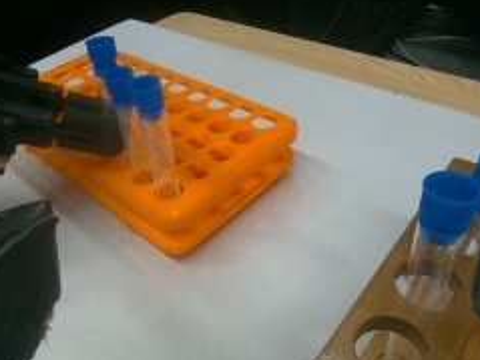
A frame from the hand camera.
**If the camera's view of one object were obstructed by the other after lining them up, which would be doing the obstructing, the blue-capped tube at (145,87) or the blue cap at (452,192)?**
the blue cap

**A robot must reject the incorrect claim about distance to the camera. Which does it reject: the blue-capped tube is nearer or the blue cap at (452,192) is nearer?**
the blue-capped tube is nearer

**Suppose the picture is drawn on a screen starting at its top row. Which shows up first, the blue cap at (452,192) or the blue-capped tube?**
the blue-capped tube

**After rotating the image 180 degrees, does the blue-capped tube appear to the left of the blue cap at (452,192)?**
no

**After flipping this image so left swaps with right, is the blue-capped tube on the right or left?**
right

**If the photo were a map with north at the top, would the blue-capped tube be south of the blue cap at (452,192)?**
no

